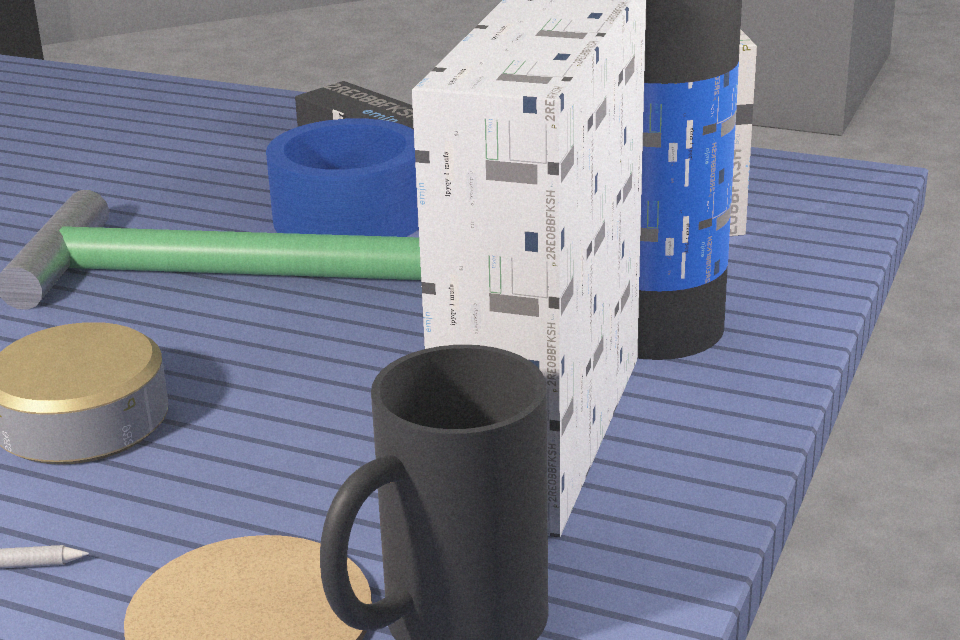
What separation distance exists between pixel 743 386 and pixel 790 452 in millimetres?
63

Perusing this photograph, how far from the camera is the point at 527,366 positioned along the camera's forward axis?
0.576 m

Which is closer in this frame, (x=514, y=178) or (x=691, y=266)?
(x=514, y=178)

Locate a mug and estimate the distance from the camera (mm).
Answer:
(451, 499), 549 mm

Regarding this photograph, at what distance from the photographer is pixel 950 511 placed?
1860 mm

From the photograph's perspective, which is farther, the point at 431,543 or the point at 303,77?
the point at 303,77

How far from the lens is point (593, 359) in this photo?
2.232 ft

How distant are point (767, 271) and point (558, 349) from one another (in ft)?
0.988

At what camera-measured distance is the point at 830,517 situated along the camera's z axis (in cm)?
185.6

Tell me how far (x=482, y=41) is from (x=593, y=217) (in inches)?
3.44

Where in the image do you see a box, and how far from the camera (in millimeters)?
(539, 208), 586 millimeters

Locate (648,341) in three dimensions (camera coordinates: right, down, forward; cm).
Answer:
(8.7, 1.1, 78.7)

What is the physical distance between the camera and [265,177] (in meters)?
1.025

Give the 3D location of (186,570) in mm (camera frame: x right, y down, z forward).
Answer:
(-123, 105, 637)

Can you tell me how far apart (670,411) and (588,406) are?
78 mm

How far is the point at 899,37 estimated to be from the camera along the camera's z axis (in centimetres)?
350.6

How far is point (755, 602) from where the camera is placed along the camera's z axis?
645 mm

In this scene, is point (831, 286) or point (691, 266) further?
point (831, 286)

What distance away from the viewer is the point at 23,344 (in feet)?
2.464
